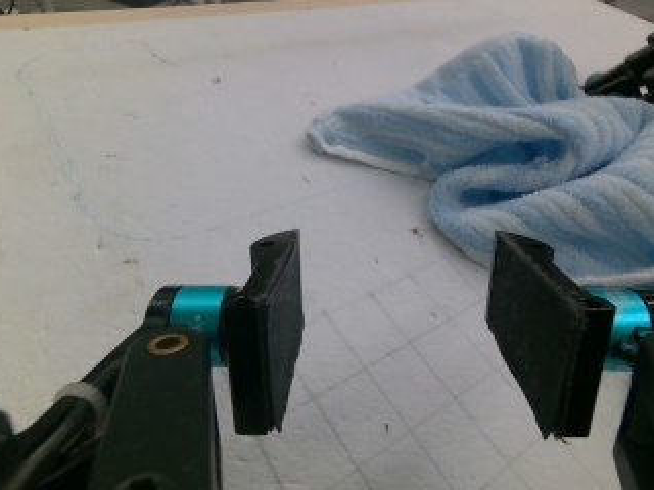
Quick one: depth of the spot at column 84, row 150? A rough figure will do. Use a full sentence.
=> Looking through the camera, the spot at column 84, row 150 is about 21 centimeters away.
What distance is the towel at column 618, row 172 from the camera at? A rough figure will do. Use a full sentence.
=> The camera's distance to the towel at column 618, row 172 comes out to 18 centimeters.
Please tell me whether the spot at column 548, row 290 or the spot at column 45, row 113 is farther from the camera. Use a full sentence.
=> As for the spot at column 548, row 290 and the spot at column 45, row 113, the farther away is the spot at column 45, row 113.
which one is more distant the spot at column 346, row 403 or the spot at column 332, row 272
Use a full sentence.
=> Between the spot at column 346, row 403 and the spot at column 332, row 272, the greater distance from the camera belongs to the spot at column 332, row 272.
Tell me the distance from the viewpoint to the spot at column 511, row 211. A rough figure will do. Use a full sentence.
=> The spot at column 511, row 211 has a depth from the camera of 18 centimeters.
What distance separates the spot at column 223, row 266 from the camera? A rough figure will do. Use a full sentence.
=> From the viewpoint of this photo, the spot at column 223, row 266 is 17 centimeters away.
